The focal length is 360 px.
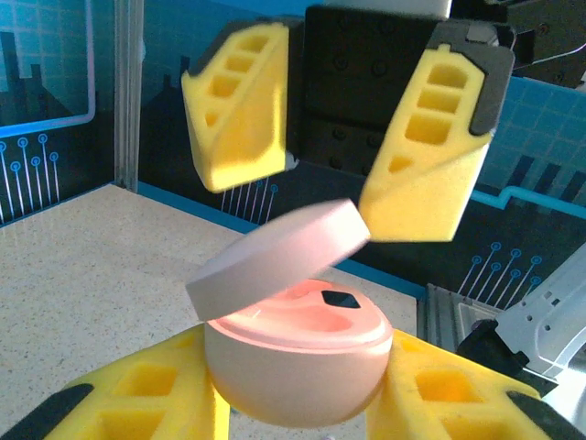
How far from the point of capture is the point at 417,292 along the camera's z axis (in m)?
0.719

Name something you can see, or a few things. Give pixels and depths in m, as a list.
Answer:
- rounded pink charging case (295, 362): 0.065 m

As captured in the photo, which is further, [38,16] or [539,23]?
[38,16]

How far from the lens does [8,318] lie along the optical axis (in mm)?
443

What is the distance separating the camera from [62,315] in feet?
1.526

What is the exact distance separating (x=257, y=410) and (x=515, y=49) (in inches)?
8.70

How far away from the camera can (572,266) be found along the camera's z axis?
346 millimetres

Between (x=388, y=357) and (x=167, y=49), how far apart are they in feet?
2.577

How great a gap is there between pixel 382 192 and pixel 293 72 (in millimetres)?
80

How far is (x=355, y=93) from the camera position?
0.150 m

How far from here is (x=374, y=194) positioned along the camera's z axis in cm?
8.4

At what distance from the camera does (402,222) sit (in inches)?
3.60

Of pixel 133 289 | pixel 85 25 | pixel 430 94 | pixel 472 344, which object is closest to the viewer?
pixel 430 94

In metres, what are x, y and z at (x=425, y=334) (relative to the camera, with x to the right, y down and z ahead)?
(0.226, 0.195, 0.604)

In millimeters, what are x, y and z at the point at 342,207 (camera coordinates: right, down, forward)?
(9, -2, 65)

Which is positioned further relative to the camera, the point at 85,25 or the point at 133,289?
the point at 85,25

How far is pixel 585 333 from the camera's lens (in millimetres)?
340

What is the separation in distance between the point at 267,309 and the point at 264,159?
7.1 cm
